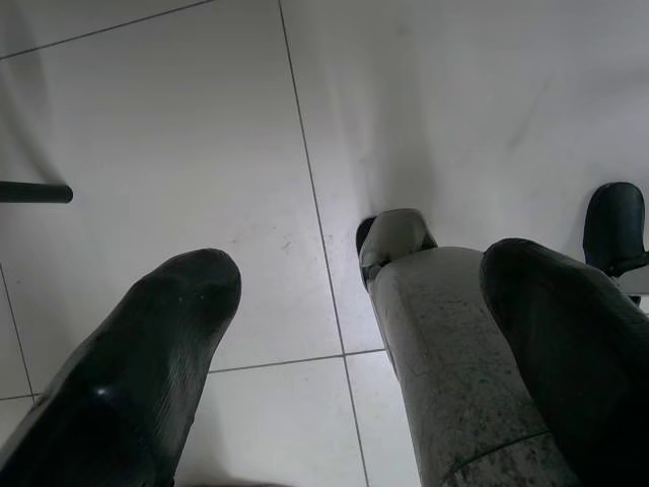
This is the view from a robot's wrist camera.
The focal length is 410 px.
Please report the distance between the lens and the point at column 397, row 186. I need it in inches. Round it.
23 inches.

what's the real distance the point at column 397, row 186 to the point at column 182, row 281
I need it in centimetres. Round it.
52 centimetres.

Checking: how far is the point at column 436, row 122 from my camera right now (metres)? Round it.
0.56 metres.

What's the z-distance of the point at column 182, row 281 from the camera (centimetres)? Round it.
8 centimetres.

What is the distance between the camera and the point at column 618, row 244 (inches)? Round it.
21 inches.

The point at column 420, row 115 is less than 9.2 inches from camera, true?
No.

